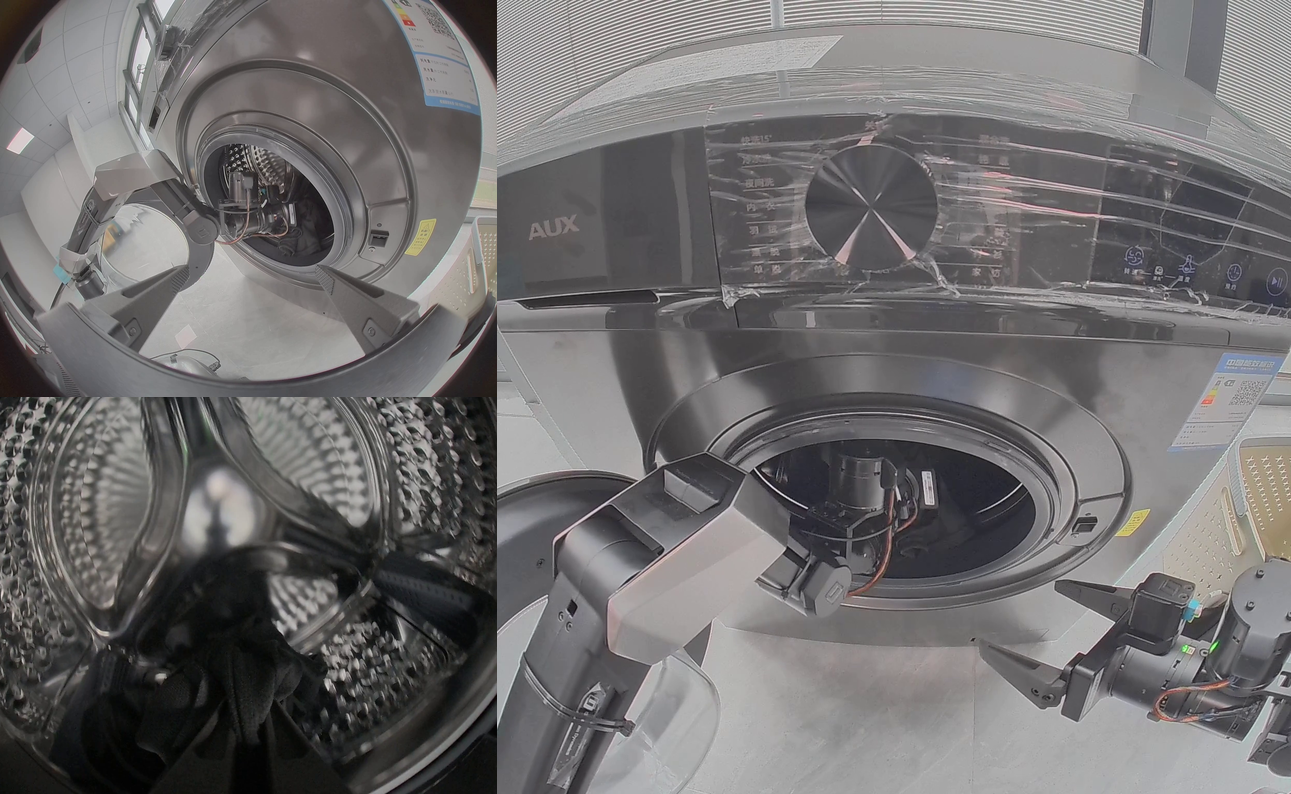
- pixel (238, 451) z-depth: 13 cm
- pixel (266, 477) z distance from camera: 15 cm
- pixel (238, 451) distance from pixel (323, 484): 11 cm
